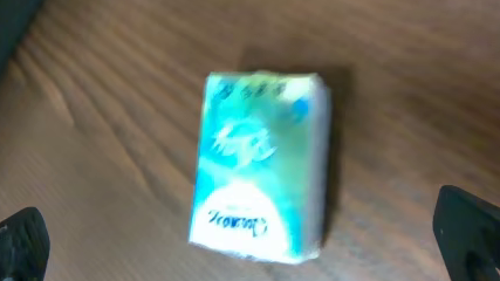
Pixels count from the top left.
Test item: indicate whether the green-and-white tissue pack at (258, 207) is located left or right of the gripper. Right
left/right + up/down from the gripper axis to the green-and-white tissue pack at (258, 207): Right by 0.011 m / down by 0.033 m
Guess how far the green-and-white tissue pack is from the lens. Around 0.150 m
